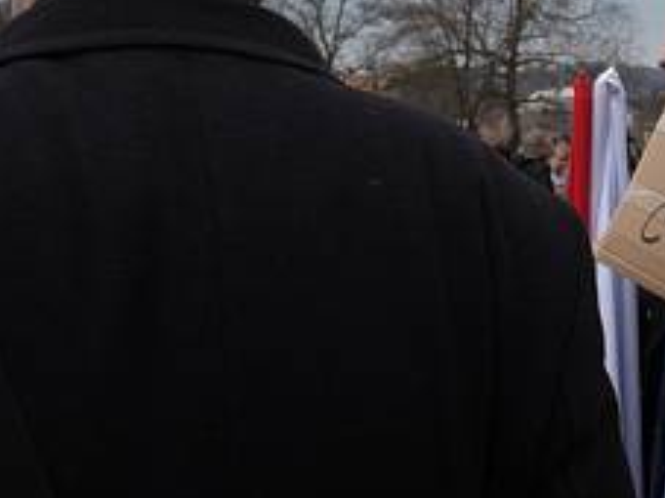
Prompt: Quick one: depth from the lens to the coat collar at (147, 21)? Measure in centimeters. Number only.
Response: 107.2

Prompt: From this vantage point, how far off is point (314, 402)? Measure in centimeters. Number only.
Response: 103.6

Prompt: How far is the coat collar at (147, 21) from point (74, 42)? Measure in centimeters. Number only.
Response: 5.0

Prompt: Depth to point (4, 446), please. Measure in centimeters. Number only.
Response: 96.4

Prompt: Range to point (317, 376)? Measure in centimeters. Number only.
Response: 104.0

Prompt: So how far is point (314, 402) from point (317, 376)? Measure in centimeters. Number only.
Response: 1.7

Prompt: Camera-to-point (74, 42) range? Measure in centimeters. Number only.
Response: 106.0

